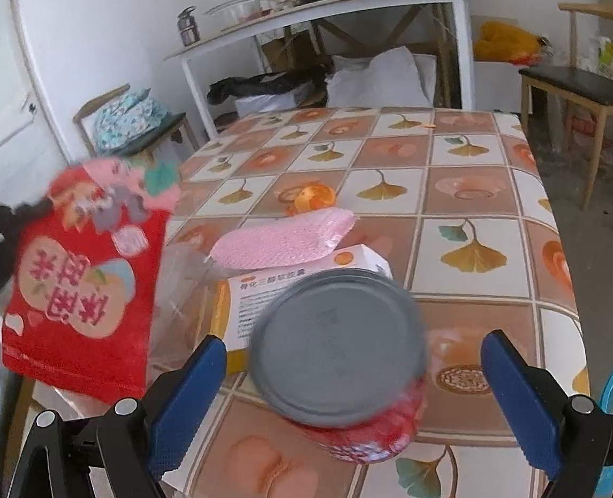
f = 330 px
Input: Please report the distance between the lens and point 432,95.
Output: Close to 1.379 meters.
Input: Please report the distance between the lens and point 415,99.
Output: Close to 1.395 meters.
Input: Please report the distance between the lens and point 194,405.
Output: Close to 0.087 meters.
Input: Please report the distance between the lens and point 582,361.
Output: Close to 0.153 meters.
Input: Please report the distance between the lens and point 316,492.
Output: Close to 0.143 meters.
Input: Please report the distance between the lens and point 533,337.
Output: Close to 0.171 meters.
